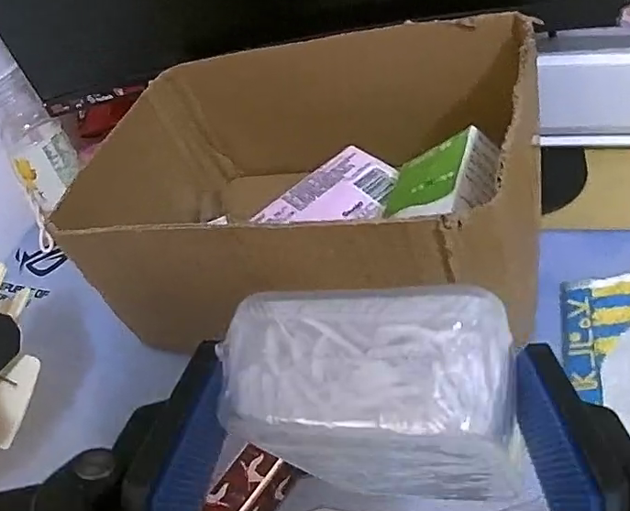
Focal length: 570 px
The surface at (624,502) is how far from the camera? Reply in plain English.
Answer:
The z-distance from the camera to the surface at (624,502) is 6.3 cm.
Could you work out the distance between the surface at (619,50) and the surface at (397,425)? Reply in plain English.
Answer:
The real-world distance between the surface at (619,50) and the surface at (397,425) is approximately 29.5 cm.
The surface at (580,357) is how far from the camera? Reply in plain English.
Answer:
The surface at (580,357) has a depth from the camera of 23.5 cm.
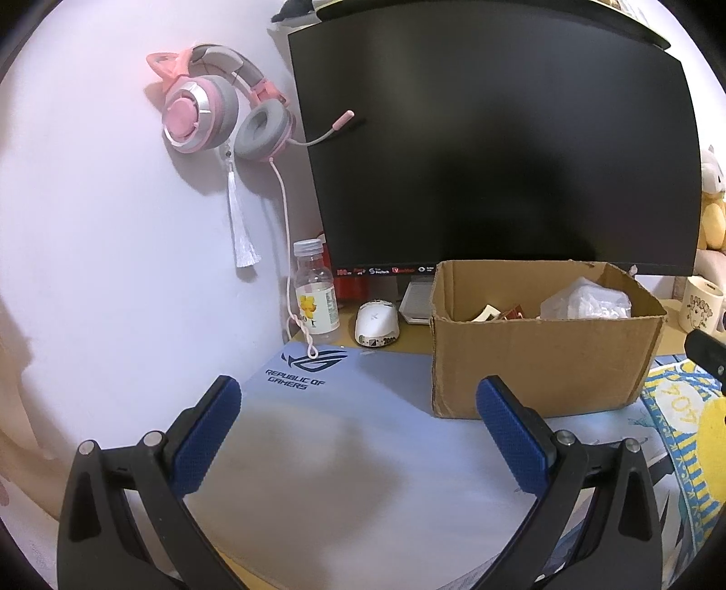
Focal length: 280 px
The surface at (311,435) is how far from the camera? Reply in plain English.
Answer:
The z-distance from the camera to the surface at (311,435) is 23.7 cm.
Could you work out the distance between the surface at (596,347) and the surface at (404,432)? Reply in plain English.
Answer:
The real-world distance between the surface at (596,347) and the surface at (404,432) is approximately 17.8 cm.
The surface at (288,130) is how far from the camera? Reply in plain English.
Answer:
The surface at (288,130) has a depth from the camera of 32.3 cm.
